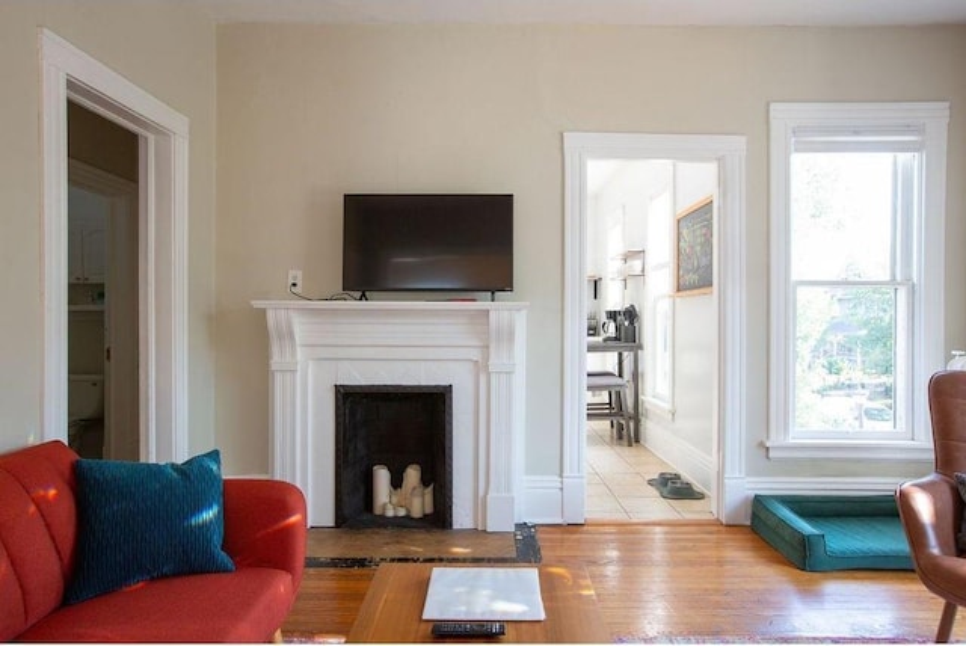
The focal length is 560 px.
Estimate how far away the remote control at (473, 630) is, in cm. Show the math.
Edge pixels: (431, 629), (506, 629)
Physical span across the line of sight ≈ 17.6 cm
Apparent span = 506 - 431 = 75 px
Distance from the camera = focal length * physical span / apparent span = 560 * 17.6 / 75 = 131.4 cm
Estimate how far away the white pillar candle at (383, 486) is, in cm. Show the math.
Edge pixels: (381, 464), (382, 515)
Physical span across the line of sight ≈ 28.3 cm
Apparent span = sqrt((382 - 381)^2 + (515 - 464)^2) = 51 px
Distance from the camera = focal length * physical span / apparent span = 560 * 28.3 / 51 = 310.7 cm
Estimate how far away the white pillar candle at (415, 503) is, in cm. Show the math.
Edge pixels: (415, 485), (416, 518)
Physical span across the line of sight ≈ 18.4 cm
Apparent span = sqrt((416 - 415)^2 + (518 - 485)^2) = 33 px
Distance from the camera = focal length * physical span / apparent span = 560 * 18.4 / 33 = 312.2 cm
